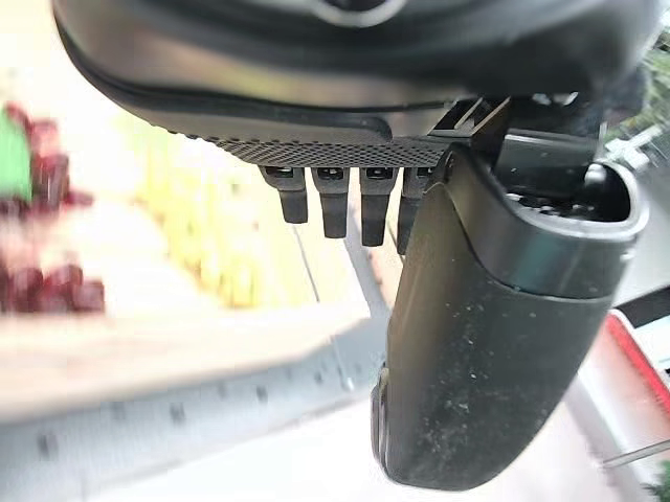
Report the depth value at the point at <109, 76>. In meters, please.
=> 0.052 meters
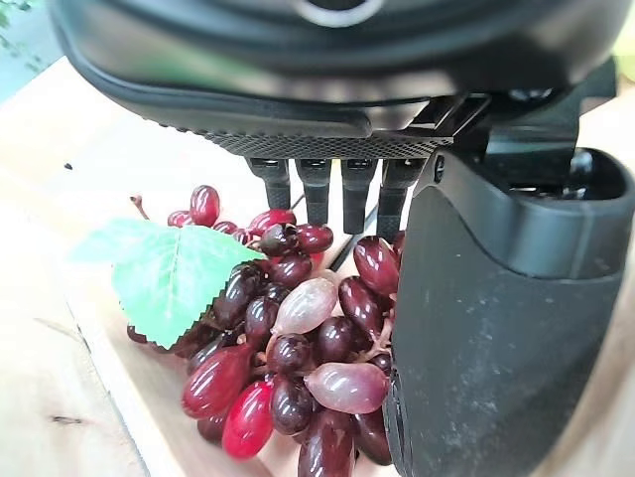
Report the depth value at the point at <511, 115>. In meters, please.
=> 0.056 meters
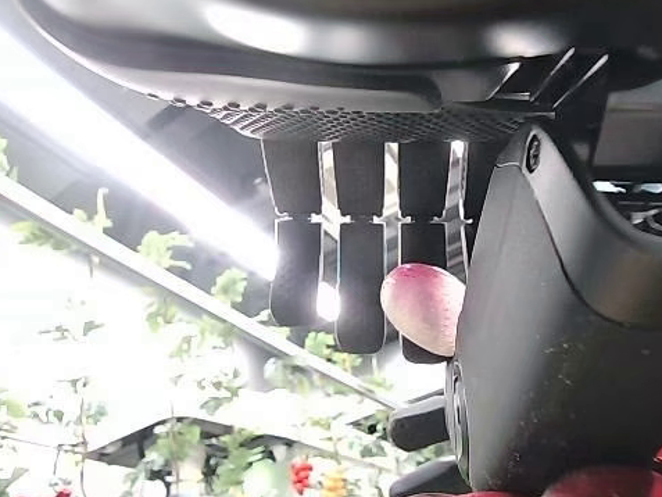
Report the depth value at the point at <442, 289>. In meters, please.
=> 0.117 meters
